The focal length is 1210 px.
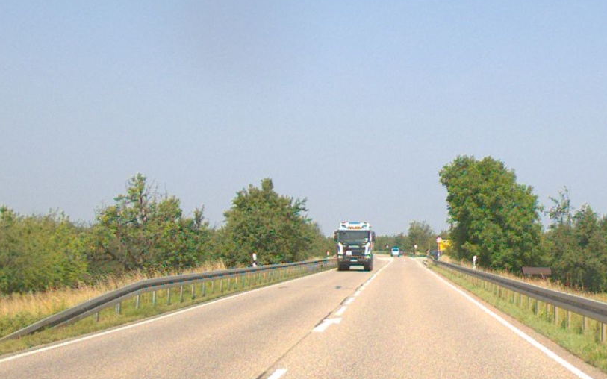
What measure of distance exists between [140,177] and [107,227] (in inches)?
132

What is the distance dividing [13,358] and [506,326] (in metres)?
10.9

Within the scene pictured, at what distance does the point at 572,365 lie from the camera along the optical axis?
16133 millimetres

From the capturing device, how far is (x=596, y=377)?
14425 millimetres

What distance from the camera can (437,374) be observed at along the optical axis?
48.1 ft

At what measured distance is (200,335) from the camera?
21709mm

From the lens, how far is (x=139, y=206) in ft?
176

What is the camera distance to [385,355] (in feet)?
57.2

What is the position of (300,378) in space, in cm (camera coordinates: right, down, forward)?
(-4, 212, 1415)

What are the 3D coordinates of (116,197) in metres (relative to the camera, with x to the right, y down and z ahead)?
(-8.13, 0.35, 53.94)

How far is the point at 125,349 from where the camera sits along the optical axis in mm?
18476

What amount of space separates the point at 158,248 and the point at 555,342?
147ft

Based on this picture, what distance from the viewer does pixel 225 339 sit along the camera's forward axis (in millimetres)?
20680

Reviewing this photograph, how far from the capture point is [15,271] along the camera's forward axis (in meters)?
80.7

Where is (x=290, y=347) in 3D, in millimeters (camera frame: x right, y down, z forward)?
(-193, 2324, 18644)
